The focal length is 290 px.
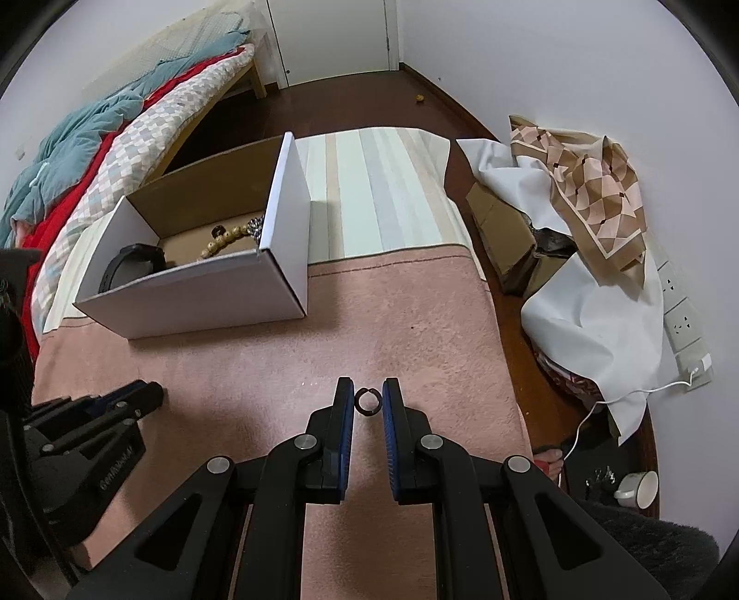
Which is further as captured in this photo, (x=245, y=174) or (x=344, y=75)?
(x=344, y=75)

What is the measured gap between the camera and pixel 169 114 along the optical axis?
1.705 feet

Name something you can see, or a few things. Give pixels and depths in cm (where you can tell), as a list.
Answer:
- patterned scarf [596,185]: 40.2 cm
- cup [640,489]

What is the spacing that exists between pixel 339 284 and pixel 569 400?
0.632 metres

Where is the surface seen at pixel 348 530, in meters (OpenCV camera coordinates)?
(-0.010, 0.118, 0.122)

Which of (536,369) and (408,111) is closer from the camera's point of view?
(536,369)

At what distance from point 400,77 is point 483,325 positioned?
2.173 m

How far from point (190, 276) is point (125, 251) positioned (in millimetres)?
120

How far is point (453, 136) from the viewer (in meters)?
1.043

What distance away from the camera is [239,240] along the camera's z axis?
221 mm

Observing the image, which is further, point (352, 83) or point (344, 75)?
point (344, 75)

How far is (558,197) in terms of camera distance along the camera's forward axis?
0.532 meters

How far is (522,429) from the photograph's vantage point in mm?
144

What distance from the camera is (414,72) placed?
1406mm

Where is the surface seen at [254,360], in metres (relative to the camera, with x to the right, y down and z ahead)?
(-0.073, 0.030, 0.172)

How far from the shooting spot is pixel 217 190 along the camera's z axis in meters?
0.205

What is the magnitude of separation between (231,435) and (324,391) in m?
0.067

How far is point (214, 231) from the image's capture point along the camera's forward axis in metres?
0.226
